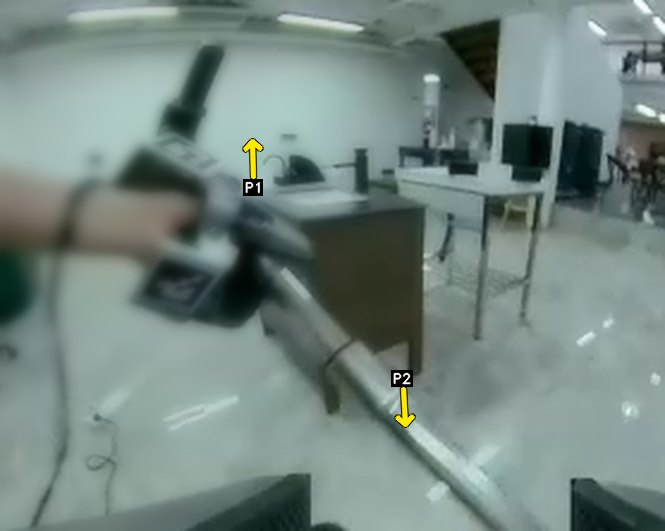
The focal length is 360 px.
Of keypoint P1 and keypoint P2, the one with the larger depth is keypoint P1.
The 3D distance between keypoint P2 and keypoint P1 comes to 557 cm.
